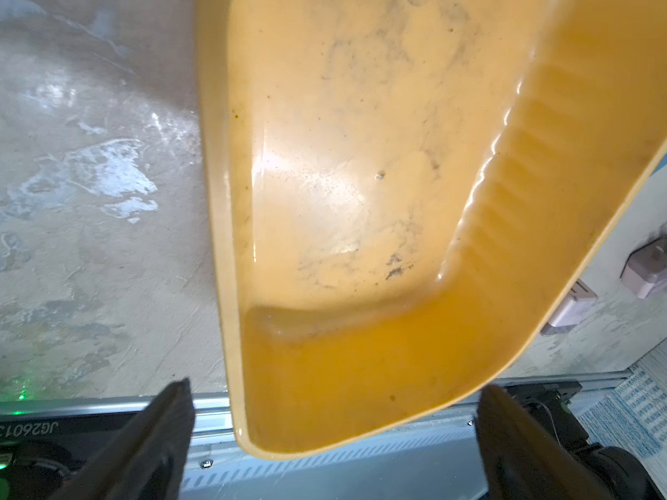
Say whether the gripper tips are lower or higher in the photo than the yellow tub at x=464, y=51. lower
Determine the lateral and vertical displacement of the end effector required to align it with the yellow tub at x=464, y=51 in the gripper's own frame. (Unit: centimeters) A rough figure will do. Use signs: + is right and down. +5, -7
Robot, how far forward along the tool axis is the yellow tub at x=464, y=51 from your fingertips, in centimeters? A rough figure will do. 10
